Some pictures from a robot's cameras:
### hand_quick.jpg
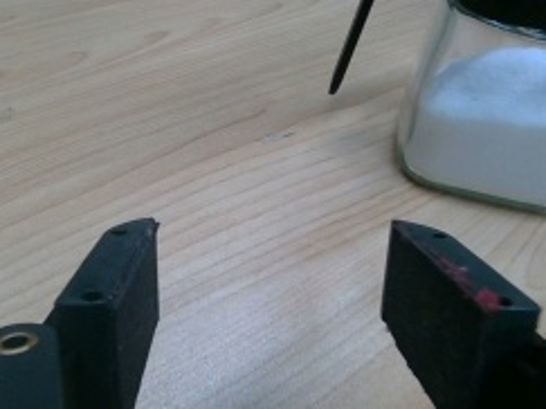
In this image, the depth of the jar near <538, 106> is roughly 169mm.
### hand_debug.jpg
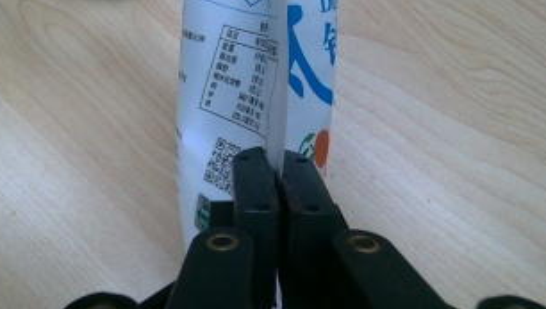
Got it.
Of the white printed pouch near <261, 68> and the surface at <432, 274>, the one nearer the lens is the white printed pouch near <261, 68>.
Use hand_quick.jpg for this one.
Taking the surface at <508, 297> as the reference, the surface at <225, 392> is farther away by 54mm.
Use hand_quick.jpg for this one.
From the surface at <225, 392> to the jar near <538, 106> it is 135mm.
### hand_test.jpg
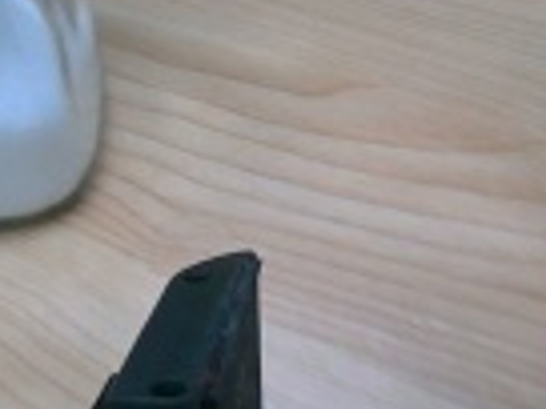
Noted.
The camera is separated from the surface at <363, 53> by 251mm.
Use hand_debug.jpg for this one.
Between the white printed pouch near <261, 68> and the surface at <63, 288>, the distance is 161mm.
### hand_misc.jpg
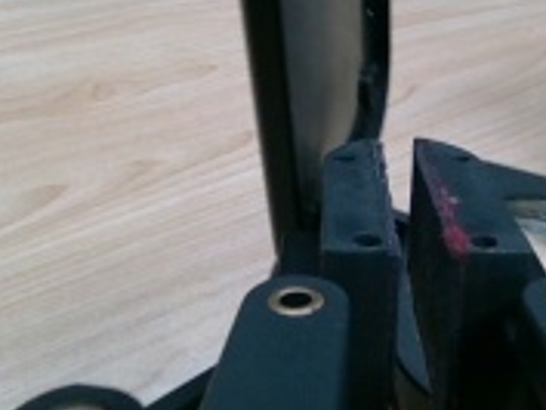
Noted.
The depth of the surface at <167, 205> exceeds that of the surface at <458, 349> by 187mm.
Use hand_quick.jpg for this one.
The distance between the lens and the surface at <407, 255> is 94mm.
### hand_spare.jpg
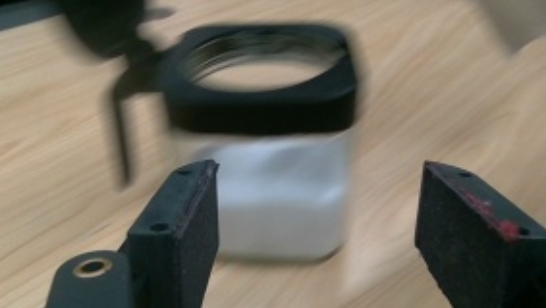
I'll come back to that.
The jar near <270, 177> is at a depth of 157mm.
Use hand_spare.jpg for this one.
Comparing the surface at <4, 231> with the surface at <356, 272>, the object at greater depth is the surface at <4, 231>.
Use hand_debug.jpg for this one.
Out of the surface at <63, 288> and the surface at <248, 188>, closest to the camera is the surface at <248, 188>.
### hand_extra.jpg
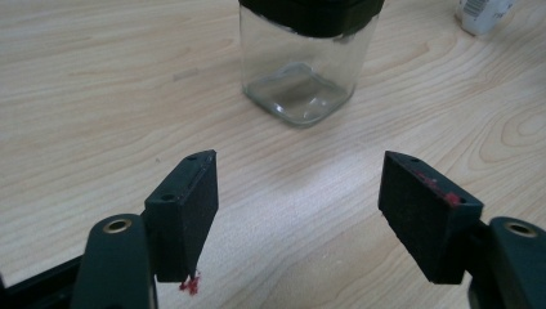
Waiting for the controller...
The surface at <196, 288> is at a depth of 124mm.
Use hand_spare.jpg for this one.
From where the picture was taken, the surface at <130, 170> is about 193mm away.
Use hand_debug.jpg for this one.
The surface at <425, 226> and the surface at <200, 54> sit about 162mm from each other.
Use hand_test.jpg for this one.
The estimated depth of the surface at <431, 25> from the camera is 261mm.
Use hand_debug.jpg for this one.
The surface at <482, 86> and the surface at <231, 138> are 184mm apart.
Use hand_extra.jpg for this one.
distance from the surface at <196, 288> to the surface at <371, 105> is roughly 178mm
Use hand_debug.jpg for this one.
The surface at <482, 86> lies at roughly 236mm from the camera.
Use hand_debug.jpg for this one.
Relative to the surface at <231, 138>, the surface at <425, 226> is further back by 104mm.
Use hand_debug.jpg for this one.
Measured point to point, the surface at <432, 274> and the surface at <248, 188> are 165mm apart.
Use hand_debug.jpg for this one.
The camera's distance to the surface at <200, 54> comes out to 111mm.
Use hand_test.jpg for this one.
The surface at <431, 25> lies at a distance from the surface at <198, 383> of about 205mm.
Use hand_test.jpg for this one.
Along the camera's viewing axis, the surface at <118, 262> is 193mm out.
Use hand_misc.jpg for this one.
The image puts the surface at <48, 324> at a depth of 217mm.
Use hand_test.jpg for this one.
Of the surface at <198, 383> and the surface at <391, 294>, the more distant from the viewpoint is the surface at <391, 294>.
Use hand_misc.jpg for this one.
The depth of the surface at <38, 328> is 216mm.
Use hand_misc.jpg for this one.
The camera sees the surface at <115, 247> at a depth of 243mm.
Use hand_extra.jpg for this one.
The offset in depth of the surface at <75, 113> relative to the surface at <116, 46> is -61mm.
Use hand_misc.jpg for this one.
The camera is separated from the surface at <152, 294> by 230mm.
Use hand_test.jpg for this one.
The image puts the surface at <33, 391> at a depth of 167mm.
